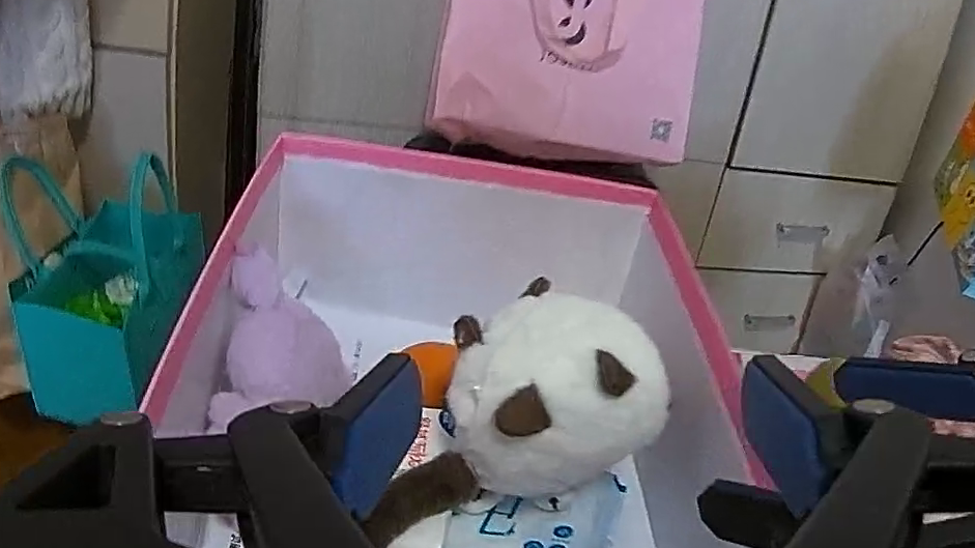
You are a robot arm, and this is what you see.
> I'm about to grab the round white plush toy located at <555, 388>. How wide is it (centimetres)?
8.2
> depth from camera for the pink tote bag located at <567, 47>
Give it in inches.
36.8
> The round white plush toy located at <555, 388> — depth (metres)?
0.261
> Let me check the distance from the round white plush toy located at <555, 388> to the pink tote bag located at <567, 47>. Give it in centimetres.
71.5
